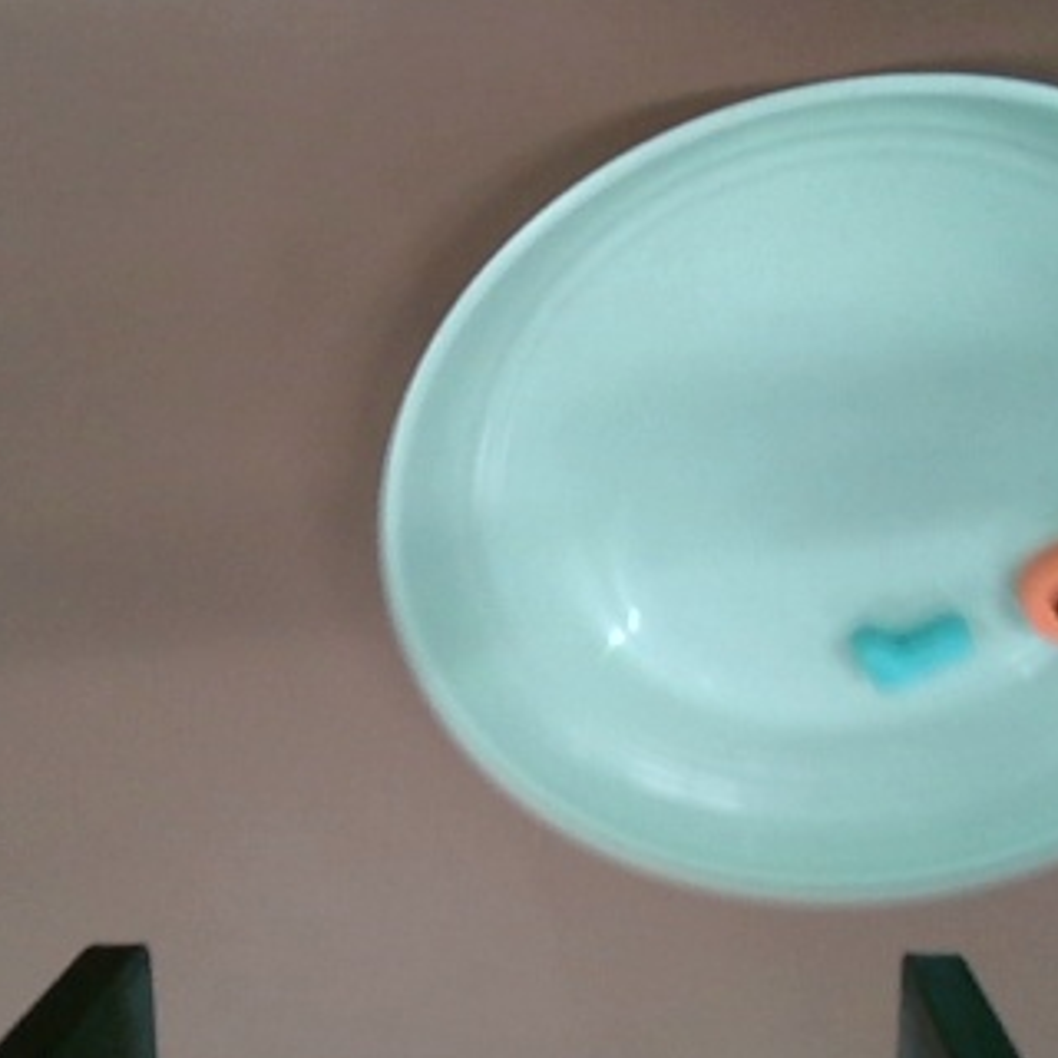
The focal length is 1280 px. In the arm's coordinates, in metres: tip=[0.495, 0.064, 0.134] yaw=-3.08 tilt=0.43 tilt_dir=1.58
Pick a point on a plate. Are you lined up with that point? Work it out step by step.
Plate: at (854, 355)
Going straight down, the gripper lands at: (579, 473)
Error right in the picture: about 0.056 m
Error up in the picture: about 0.028 m
Picture right, in the arm's axes = (cos(yaw), sin(yaw)) = (cos(-3.08), sin(-3.08)) = (-0.998, -0.062)
Picture up, in the arm's axes = (-sin(yaw), cos(yaw)) = (0.062, -0.998)
Move = error right * picture right + error up * picture up = 0.056 * (-0.998, -0.062) + 0.028 * (0.062, -0.998) = (-0.054, -0.031) m
New position = tip + move = (0.495, 0.064) + (-0.054, -0.031) = (0.441, 0.033) m
Distance to move = sqrt((-0.054)^2 + (-0.031)^2) = 0.062 m
Lined up (within 0.02 m)? 0.062 >= 0.02, so no
